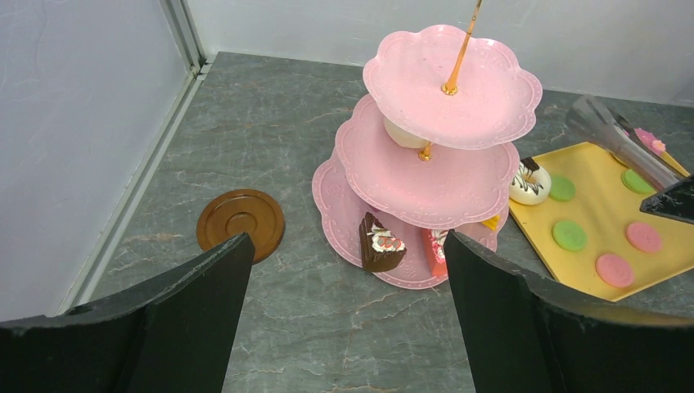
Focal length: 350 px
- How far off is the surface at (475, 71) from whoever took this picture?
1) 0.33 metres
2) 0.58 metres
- 1)
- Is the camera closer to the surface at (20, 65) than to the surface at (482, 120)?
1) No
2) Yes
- 1)
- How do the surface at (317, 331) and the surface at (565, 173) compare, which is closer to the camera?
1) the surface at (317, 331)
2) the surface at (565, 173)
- 1)
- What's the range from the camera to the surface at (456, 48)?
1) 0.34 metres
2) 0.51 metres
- 1)
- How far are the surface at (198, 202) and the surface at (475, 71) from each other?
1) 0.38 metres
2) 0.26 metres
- 1)
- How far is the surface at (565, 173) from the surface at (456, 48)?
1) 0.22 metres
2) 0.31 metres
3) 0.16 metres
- 2)
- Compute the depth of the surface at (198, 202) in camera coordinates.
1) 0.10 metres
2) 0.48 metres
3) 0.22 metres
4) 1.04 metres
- 2)
